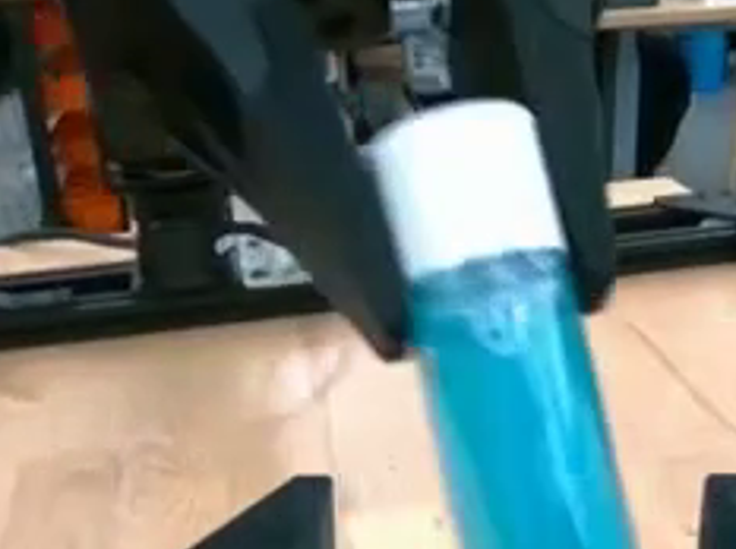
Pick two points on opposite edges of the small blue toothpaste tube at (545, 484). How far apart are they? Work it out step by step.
Real span ≈ 2.0 cm
Edges: (454, 507), (616, 468)
Span in the image = √((616 - 454)² + (507 - 468)²) = 167 px
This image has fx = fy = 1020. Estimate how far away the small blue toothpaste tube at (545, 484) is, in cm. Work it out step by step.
Distance = focal length · real span / span in the image = 1020 · 2.0 / 167 = 12.2 cm
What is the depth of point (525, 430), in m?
0.12
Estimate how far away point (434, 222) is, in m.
0.12
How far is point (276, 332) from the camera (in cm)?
58.8
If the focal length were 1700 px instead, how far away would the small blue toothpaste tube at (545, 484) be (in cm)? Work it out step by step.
Distance = focal length · real span / span in the image = 1700 · 2.0 / 167 = 20.4 cm
